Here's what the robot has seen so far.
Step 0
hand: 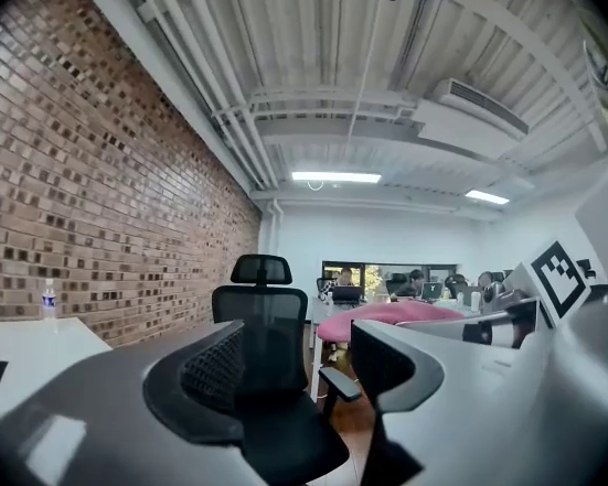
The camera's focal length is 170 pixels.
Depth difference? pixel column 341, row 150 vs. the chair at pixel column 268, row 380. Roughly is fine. Roughly 164 cm farther from the camera.
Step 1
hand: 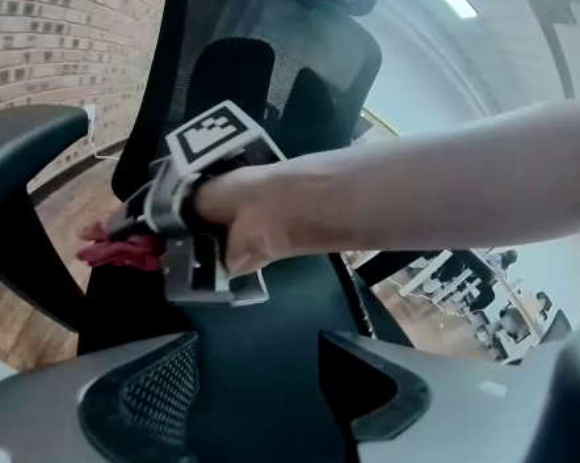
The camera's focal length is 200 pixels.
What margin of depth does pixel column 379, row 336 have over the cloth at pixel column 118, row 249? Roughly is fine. About 16 cm further away.
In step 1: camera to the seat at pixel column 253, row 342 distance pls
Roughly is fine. About 21 cm from the camera.
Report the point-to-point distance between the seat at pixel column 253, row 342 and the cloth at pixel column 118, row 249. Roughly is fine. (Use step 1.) 18 cm or so.
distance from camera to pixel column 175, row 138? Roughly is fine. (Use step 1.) The camera is 14 cm from pixel column 175, row 138.
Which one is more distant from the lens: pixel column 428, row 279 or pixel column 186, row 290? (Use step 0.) Pixel column 428, row 279, it's more distant.
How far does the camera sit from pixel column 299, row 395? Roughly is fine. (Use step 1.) 18 cm or so.
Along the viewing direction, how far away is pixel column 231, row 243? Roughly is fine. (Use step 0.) 230 cm from the camera.
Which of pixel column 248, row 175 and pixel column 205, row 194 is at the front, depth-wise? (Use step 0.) That's pixel column 205, row 194.
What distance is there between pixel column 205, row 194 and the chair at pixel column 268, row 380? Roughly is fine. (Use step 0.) Just about 175 cm.
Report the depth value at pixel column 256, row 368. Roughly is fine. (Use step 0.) Approximately 67 cm.
